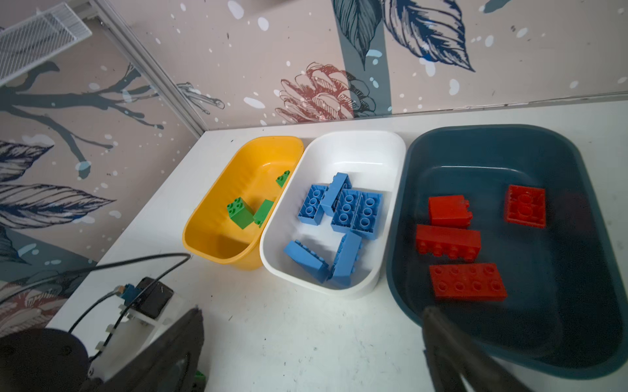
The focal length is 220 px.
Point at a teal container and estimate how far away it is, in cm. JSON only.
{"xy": [476, 132], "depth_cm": 28.8}
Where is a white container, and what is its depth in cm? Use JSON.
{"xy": [357, 142], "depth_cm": 37.7}
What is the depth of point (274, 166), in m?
0.486
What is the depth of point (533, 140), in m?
0.262
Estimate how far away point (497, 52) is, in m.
0.355
